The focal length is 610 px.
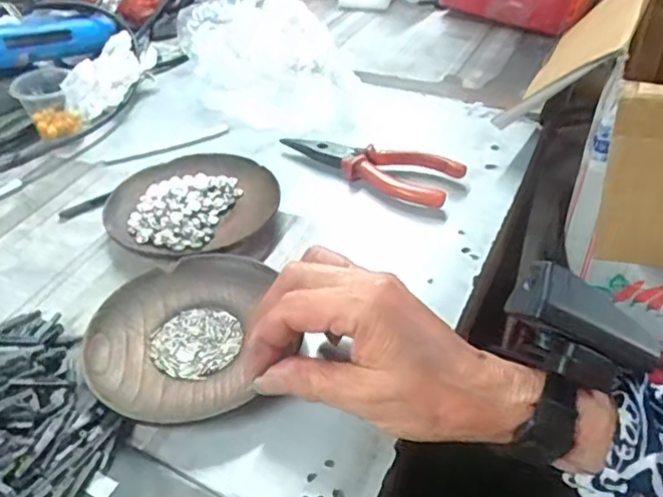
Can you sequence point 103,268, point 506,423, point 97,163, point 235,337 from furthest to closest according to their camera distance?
point 97,163, point 103,268, point 235,337, point 506,423

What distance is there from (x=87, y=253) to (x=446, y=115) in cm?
32.8

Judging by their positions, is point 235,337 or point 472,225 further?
point 472,225

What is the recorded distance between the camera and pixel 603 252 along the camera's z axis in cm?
40.8

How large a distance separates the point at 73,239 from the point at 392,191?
0.728 ft

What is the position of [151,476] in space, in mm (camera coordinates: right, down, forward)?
(-82, 104, 284)

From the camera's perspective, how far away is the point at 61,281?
39.0 centimetres

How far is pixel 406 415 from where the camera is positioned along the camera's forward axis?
26.6cm

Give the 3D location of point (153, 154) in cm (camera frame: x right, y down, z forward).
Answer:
(-14.5, -7.7, 50.8)

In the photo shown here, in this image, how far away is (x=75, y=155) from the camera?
1.663ft

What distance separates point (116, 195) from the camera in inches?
16.98

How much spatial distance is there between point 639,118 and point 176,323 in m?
0.302

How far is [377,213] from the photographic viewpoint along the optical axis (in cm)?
45.3

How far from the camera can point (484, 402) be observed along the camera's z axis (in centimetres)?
26.5

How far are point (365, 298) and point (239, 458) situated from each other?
10.0 centimetres

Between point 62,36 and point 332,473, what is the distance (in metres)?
0.490

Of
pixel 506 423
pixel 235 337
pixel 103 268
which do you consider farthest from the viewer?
pixel 103 268

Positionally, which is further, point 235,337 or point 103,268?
point 103,268

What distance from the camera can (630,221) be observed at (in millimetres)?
389

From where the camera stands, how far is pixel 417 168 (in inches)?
18.38

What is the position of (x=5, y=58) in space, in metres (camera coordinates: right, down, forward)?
(-0.276, -0.162, 0.534)

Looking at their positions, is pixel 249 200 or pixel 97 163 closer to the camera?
pixel 249 200

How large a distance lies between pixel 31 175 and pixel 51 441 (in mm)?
264
